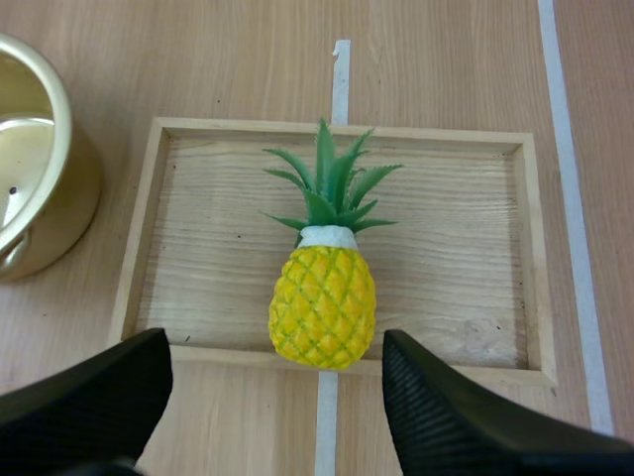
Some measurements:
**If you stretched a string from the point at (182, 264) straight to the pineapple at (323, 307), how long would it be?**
11.5 cm

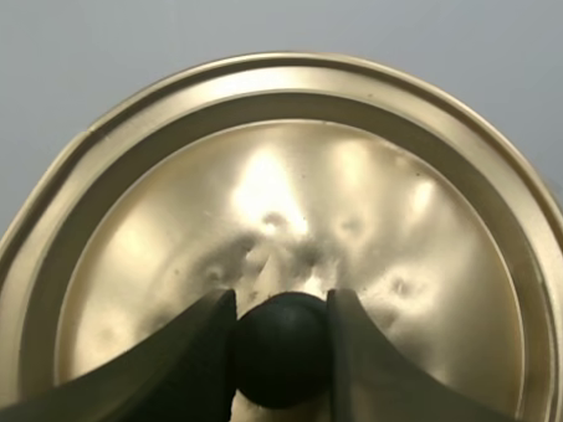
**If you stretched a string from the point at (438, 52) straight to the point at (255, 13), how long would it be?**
9.8 cm

